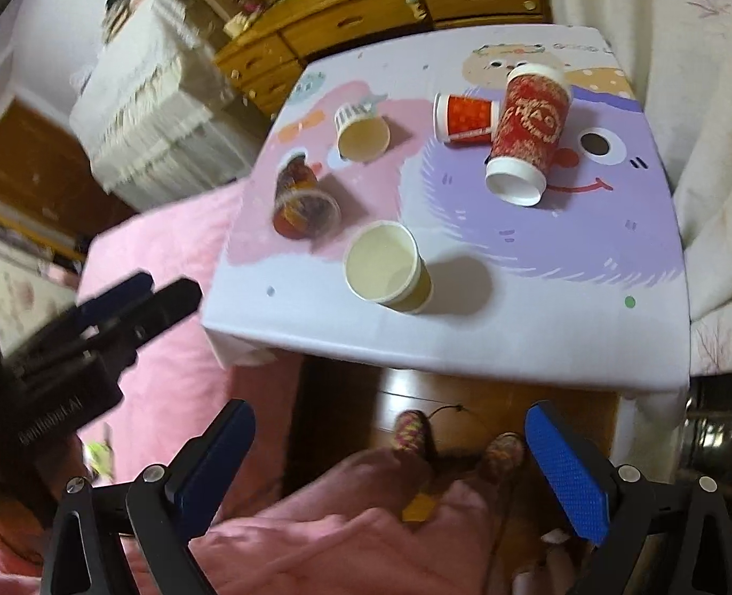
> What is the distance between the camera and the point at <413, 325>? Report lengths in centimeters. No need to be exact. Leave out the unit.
35
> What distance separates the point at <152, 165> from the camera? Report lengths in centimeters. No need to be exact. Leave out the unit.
153
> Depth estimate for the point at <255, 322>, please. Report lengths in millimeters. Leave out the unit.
464
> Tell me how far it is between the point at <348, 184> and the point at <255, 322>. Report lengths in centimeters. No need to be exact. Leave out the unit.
24
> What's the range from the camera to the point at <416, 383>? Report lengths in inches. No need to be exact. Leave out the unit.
41
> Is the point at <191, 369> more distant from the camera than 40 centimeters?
Yes
